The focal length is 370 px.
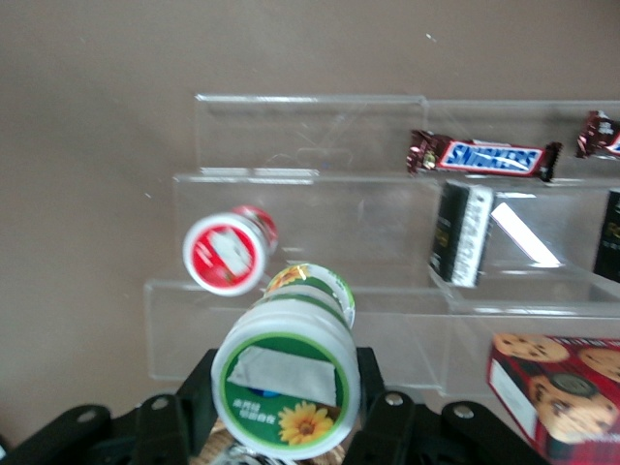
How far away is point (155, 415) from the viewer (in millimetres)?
99

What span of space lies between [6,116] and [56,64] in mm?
83

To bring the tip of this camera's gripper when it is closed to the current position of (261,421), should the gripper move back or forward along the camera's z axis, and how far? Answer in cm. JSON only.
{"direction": "back", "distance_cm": 2.4}

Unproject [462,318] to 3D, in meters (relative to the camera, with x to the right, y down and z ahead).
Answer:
(0.111, 0.064, 0.278)

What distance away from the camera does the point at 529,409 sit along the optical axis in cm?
21.9

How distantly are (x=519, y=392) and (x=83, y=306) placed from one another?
45.8 centimetres

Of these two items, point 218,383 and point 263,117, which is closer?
point 218,383

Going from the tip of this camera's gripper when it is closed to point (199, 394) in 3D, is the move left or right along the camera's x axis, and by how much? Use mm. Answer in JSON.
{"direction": "left", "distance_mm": 26}

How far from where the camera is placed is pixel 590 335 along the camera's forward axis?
0.273 meters

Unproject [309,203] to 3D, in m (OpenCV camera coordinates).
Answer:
(-0.005, -0.032, 0.413)

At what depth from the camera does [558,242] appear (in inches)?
15.83

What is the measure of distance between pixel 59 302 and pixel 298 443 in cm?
43.5

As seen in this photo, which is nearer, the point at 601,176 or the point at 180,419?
the point at 180,419

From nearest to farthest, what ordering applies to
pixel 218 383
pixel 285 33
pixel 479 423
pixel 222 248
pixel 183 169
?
1. pixel 479 423
2. pixel 218 383
3. pixel 222 248
4. pixel 285 33
5. pixel 183 169

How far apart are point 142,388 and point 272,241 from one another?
298mm

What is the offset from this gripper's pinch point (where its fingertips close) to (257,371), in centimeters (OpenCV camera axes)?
(-1.0, -0.6, -2.7)

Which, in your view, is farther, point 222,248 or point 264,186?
point 264,186

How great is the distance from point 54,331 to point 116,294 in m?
0.096

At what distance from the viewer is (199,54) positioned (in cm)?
39.2

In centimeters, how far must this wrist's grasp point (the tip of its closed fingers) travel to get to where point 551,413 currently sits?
15.3

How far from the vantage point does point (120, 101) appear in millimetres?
403

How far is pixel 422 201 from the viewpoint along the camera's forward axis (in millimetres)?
407

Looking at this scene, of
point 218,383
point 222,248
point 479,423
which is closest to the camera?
point 479,423

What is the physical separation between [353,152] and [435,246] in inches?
5.91

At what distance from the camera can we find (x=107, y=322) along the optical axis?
17.59 inches

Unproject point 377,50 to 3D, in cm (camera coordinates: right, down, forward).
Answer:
(6.5, -18.9, 38.5)

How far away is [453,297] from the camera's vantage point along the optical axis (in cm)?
27.9
